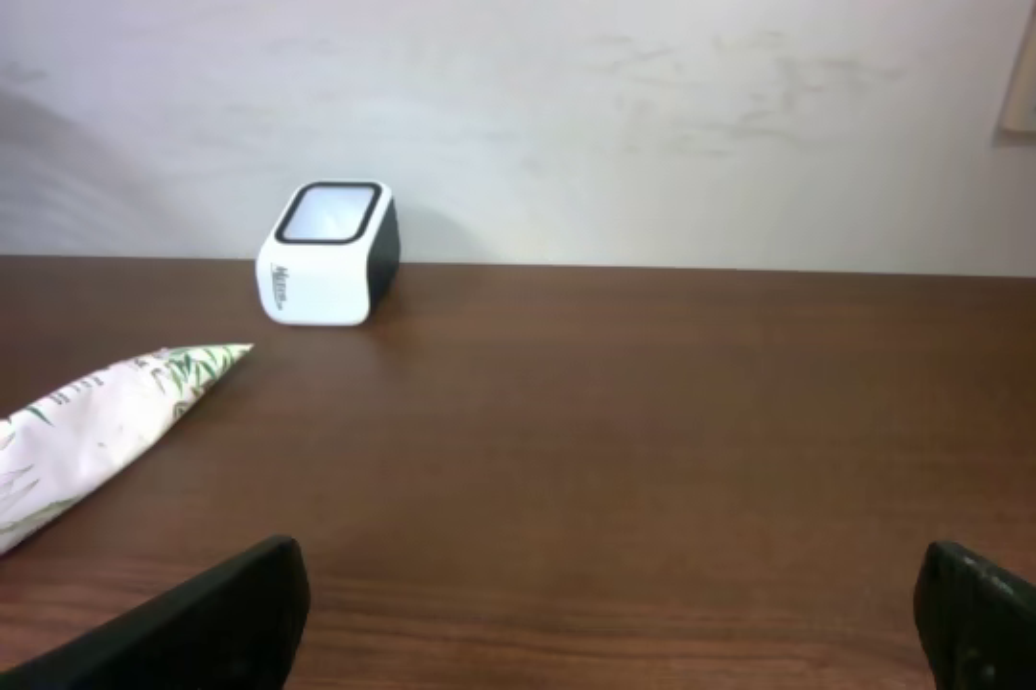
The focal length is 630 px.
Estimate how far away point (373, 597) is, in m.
0.287
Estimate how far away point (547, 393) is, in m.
0.434
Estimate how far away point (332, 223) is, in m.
0.518
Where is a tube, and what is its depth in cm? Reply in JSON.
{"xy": [96, 432], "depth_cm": 34.5}
